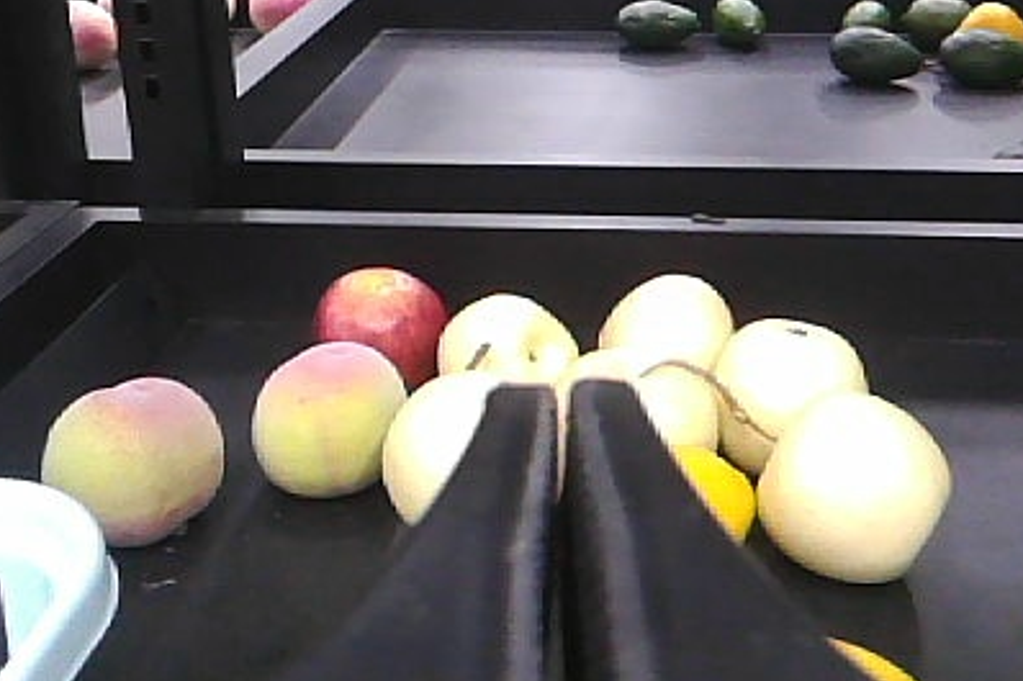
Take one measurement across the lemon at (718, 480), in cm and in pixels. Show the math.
Actual span: about 4.0 cm
Endpoints: (693, 444), (749, 524)
Span in the image = sqrt((749 - 693)^2 + (524 - 444)^2) = 98 px
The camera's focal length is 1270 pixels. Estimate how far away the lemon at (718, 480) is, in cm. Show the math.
Depth = focal length * actual span / span in the image = 1270 * 4.0 / 98 = 51.8 cm
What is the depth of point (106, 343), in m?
0.759
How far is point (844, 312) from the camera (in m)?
0.785
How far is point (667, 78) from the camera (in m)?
1.344
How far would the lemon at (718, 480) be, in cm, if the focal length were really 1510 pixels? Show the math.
Depth = focal length * actual span / span in the image = 1510 * 4.0 / 98 = 61.6 cm
